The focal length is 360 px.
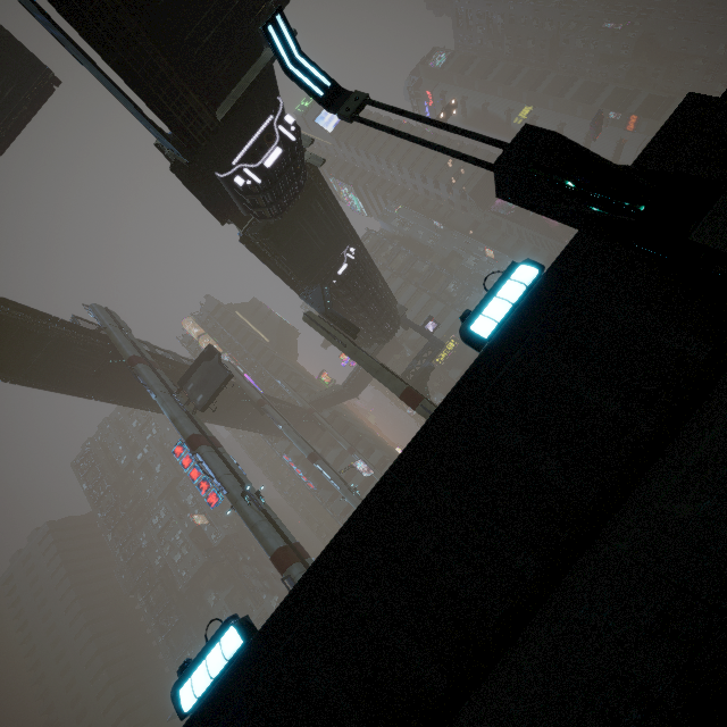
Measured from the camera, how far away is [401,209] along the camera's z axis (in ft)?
238

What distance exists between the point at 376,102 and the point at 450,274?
60.8 metres

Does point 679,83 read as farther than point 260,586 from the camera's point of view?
Yes

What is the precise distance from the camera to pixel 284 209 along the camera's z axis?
17016 millimetres

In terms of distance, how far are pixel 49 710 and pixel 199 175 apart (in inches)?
4212

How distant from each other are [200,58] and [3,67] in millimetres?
15381

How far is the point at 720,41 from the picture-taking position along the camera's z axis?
63438mm

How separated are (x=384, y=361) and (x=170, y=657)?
60.9 meters

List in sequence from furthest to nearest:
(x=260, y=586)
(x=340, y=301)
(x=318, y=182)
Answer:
(x=260, y=586) → (x=340, y=301) → (x=318, y=182)

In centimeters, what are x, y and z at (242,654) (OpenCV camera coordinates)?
(-147, 354, 441)

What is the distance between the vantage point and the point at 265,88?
13.1m

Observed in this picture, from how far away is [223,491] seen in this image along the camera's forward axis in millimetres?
20219

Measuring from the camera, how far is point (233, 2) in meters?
10.5

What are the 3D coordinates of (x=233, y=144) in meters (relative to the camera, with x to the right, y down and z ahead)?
(-4.94, -8.30, 13.80)

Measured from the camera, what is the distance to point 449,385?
59031mm

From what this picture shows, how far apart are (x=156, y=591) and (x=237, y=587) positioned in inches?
636

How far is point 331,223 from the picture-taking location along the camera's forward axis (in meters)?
22.2

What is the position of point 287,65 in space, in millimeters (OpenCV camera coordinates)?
(-1155, -4560, 5559)

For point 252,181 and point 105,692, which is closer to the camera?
point 252,181

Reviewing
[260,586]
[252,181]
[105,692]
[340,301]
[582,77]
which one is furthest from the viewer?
[582,77]

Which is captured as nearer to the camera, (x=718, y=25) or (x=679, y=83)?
(x=718, y=25)

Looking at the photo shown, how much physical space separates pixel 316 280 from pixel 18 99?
1739cm

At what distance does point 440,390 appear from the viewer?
195 ft
